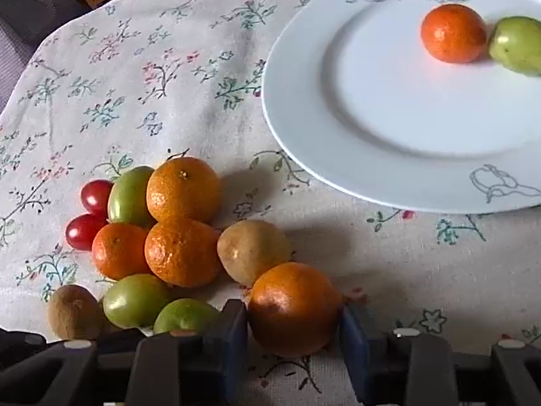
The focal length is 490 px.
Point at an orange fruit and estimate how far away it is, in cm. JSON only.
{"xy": [293, 302], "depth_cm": 13.7}
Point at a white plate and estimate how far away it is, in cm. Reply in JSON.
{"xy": [394, 125], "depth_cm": 21.5}
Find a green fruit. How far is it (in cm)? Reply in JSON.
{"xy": [524, 43], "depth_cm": 18.9}
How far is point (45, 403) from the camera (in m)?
0.064
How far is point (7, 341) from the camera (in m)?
0.154
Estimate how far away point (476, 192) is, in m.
0.170
